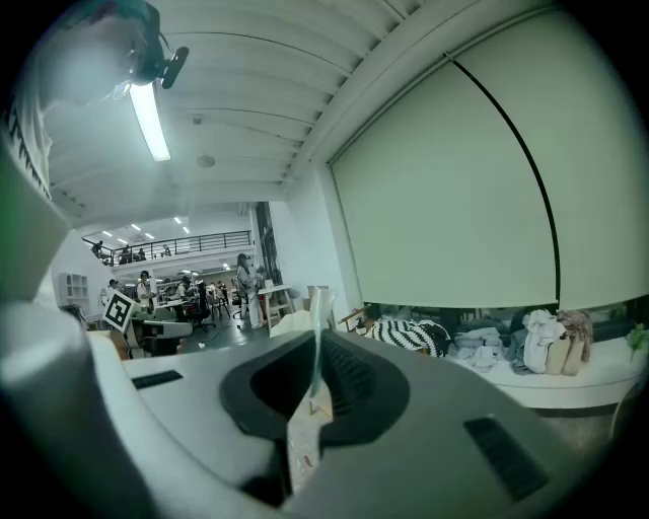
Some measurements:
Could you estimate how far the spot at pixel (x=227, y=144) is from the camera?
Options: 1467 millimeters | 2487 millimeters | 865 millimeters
1467 millimeters
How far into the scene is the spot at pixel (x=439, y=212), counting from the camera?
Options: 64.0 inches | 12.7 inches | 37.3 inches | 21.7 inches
37.3 inches
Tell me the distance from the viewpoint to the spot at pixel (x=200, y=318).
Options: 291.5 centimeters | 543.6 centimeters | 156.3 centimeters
291.5 centimeters
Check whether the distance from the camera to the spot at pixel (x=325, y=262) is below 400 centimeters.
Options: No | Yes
Yes
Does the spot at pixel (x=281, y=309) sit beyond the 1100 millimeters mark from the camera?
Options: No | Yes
Yes
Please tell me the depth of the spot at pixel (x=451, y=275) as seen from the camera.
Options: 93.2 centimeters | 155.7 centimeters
93.2 centimeters
